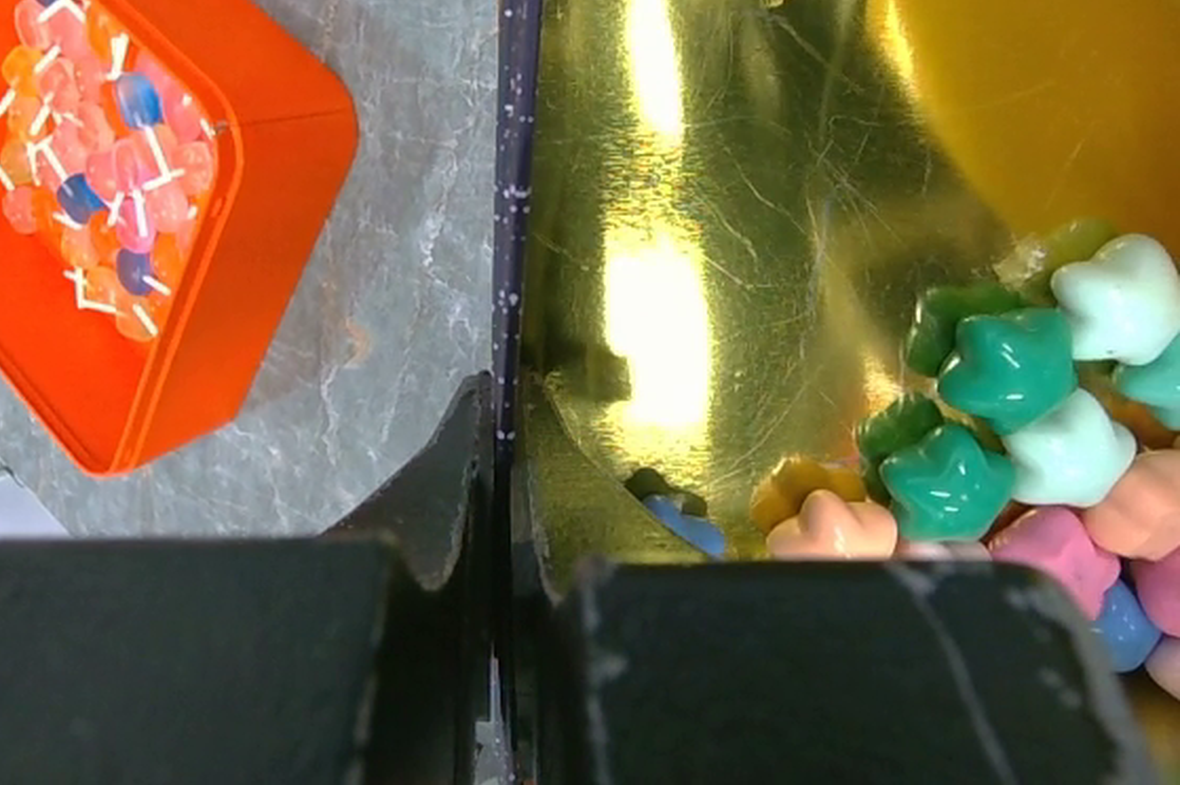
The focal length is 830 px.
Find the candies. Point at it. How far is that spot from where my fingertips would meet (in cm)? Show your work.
Where the fingertips would meet: pixel (507, 389), depth ~ 14.9 cm
Candies: pixel (1012, 410), depth ~ 15.8 cm
Forward = object depth - fingertip depth = 15.8 - 14.9 = 0.9 cm
Right of the fingertips ~ 9.7 cm
Down from the fingertips ~ 0.6 cm
Straight-line distance = sqrt(forward**2 + right**2 + down**2) = sqrt(0.9**2 + 9.7**2 + 0.6**2) = 9.8 cm
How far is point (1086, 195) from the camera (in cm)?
15.9
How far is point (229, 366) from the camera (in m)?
0.328
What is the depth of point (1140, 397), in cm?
16.0
